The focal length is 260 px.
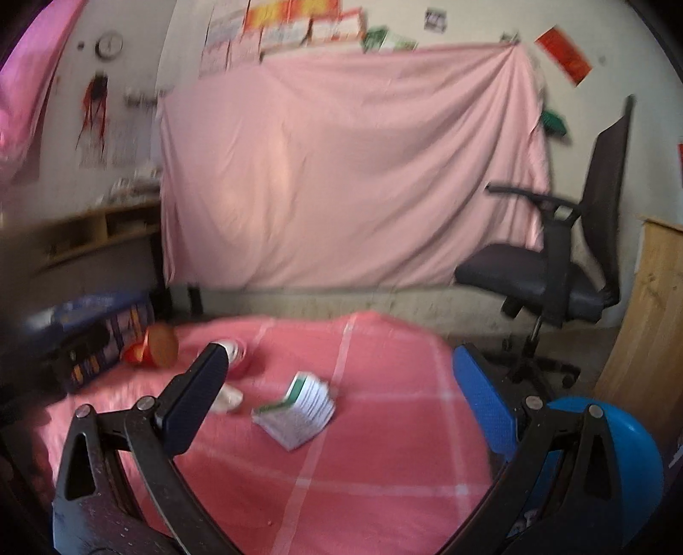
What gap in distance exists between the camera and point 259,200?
3.689 feet

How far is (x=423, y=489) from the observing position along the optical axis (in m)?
0.12

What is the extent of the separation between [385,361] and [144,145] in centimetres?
173.7

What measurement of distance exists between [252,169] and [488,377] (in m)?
1.22

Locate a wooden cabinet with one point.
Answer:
(653, 320)

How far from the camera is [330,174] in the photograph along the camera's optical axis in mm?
1047

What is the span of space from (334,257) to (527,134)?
1024 mm

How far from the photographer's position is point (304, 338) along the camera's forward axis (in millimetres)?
294

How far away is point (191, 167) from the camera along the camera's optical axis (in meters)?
1.10

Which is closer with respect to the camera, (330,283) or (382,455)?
(382,455)

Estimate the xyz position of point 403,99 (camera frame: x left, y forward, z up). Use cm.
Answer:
(-27.6, 88.8, 72.0)

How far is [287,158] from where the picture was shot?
1057mm

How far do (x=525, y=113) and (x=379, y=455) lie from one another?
1253 mm

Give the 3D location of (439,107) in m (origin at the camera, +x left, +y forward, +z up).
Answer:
(-0.419, 0.859, 0.680)

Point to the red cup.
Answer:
(156, 348)

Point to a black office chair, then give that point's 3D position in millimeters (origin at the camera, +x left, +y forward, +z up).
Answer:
[555,278], at (-427, 379, -10)

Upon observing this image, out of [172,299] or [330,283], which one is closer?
[330,283]

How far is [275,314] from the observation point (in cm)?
135.2

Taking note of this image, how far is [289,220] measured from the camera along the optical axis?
1129 millimetres

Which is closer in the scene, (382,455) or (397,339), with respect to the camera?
(382,455)
